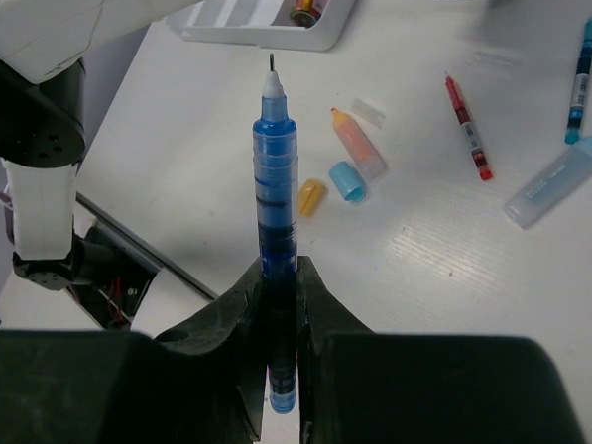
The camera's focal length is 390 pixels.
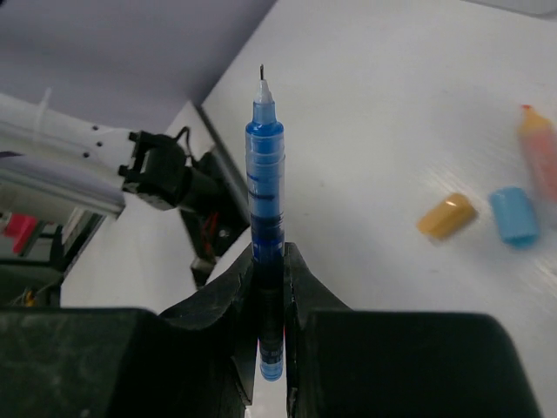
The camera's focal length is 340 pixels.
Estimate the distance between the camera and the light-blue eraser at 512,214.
Its depth is about 249mm.

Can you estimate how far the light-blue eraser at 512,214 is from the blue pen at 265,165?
Looks like 238mm.

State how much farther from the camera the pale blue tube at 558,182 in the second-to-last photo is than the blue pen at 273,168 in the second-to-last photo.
Looks like 217mm.

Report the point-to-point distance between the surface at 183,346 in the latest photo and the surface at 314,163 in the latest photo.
roughly 393mm

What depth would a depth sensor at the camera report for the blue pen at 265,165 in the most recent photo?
I'd say 86mm.

